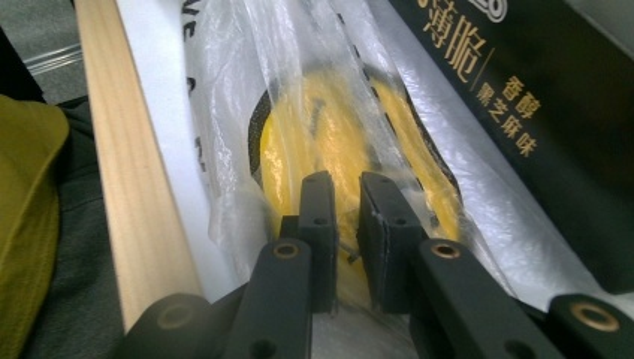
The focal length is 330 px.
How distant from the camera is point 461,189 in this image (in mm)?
111

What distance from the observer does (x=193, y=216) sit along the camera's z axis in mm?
127

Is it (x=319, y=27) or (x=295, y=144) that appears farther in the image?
(x=319, y=27)

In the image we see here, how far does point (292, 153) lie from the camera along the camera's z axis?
0.380 ft

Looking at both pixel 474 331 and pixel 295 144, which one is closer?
pixel 474 331

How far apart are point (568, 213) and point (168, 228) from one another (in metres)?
0.15

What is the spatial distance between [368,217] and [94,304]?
17.8cm

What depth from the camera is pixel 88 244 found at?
0.20 meters

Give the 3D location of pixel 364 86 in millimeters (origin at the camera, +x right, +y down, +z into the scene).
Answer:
(21, -40, 140)

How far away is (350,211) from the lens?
0.325ft

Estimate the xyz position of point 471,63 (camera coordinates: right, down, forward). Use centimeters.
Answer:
(6.3, -4.7, 13.0)

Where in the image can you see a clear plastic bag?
(314, 127)

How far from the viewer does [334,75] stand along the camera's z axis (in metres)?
0.14

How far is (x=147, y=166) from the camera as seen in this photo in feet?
0.47

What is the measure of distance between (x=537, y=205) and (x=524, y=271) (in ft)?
0.08

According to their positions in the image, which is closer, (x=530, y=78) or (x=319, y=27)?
(x=530, y=78)

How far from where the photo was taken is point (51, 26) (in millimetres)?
1188

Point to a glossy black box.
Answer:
(522, 83)

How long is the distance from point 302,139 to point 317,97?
0.080ft
